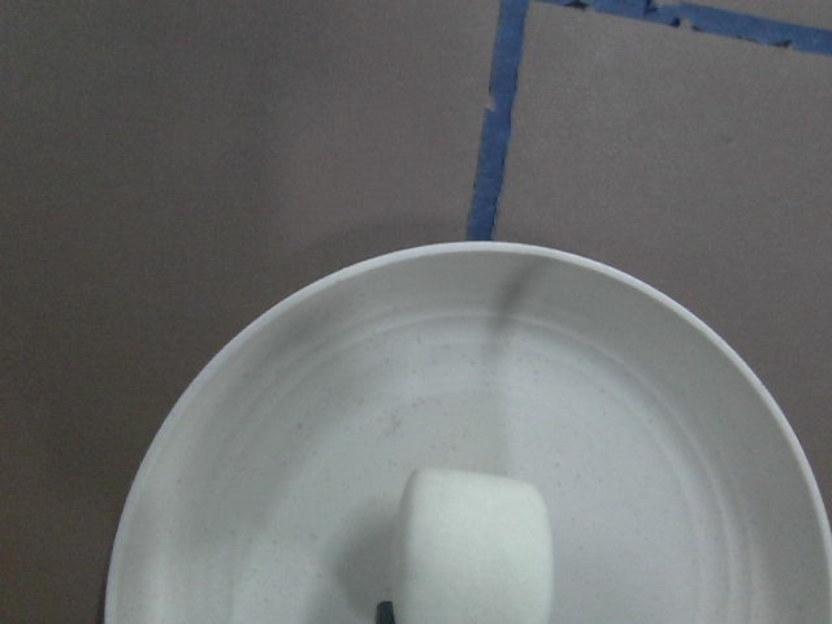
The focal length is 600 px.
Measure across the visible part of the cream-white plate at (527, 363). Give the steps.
Actual span ≈ 17.6 cm
Edges: (159, 433), (792, 433)
Span in the image = 792 − 159 = 633 px
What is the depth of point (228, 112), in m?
0.20
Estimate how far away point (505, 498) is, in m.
0.14
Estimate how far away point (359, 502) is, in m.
0.18
